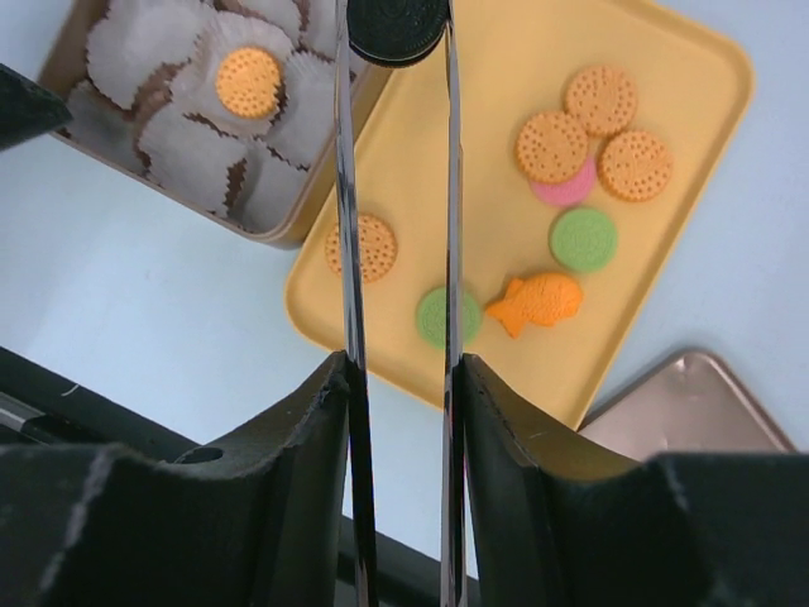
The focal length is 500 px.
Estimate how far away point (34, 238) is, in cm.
36.3
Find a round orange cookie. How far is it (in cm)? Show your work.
Position in the image: (551, 142)
Edge pixels: (516, 147), (587, 147)
Size in the image = 587 − 516 = 71 px
Actual size ≈ 4.6 cm
Depth = focal length × actual size ÷ size in the image = 500 × 4.6 ÷ 71 = 32.4 cm
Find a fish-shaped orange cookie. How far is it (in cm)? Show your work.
Position in the image: (544, 300)
Edge pixels: (490, 315), (580, 287)
Size in the image = √((580 − 490)² + (315 − 287)²) = 94 px
Actual size ≈ 6.0 cm
Depth = focal length × actual size ÷ size in the image = 500 × 6.0 ÷ 94 = 31.9 cm
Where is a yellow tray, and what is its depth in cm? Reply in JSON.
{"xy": [523, 47], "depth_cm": 33.9}
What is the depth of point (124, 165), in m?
0.333
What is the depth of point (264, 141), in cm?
32.8
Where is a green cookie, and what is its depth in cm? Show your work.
Position in the image: (583, 234)
Edge pixels: (550, 240), (617, 240)
Size in the image = 617 − 550 = 67 px
Actual size ≈ 4.4 cm
Depth = focal length × actual size ÷ size in the image = 500 × 4.4 ÷ 67 = 32.8 cm
